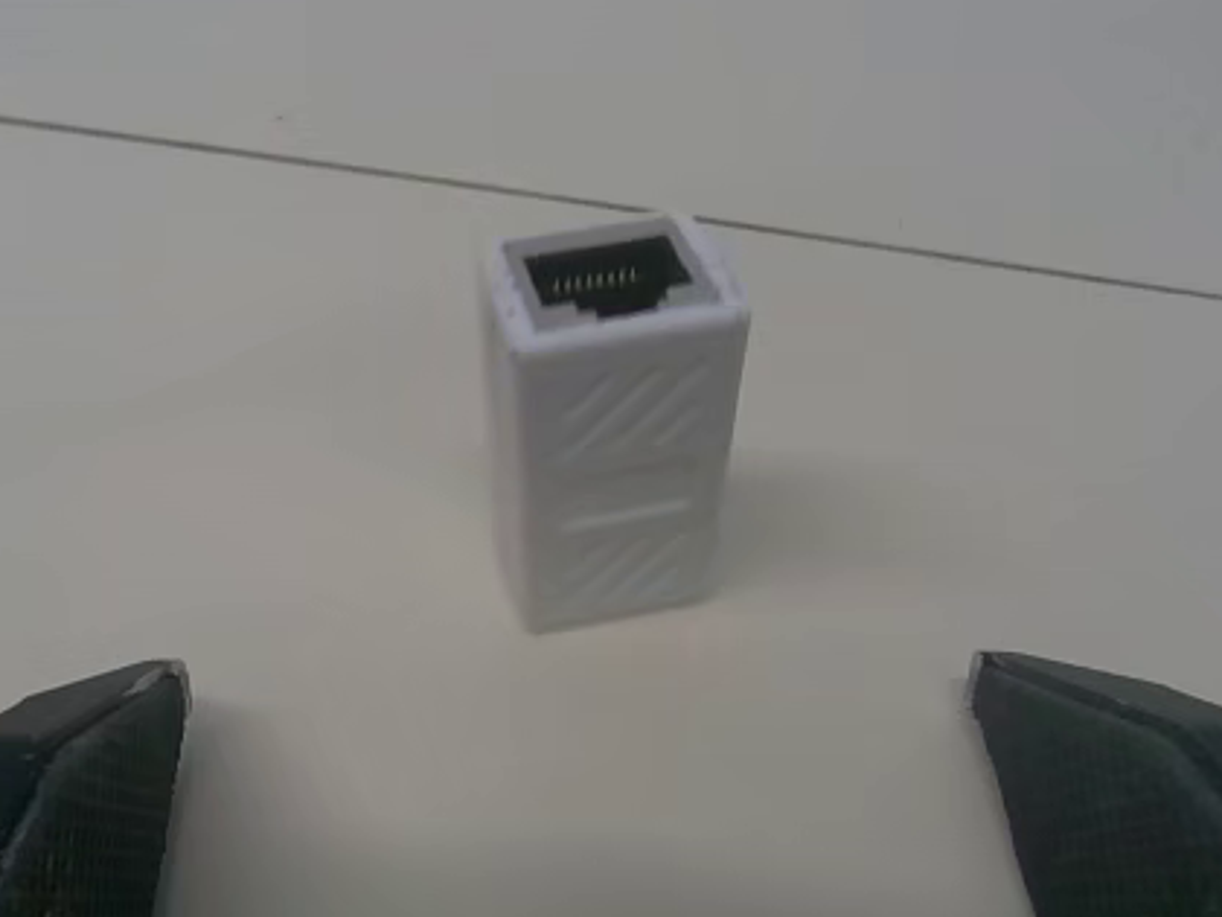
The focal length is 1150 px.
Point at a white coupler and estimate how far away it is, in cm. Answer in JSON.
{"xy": [615, 417], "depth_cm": 9.5}
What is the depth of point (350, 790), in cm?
10.3
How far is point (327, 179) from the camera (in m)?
0.17
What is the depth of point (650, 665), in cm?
11.1
